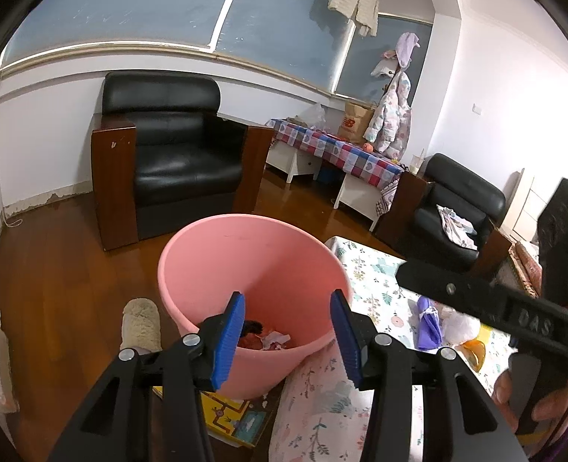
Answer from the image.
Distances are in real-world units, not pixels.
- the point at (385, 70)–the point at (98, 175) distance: 2192 millimeters
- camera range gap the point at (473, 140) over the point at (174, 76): 306 millimeters
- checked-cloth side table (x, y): (338, 148)
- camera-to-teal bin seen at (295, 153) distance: not in frame
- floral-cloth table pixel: (375, 274)
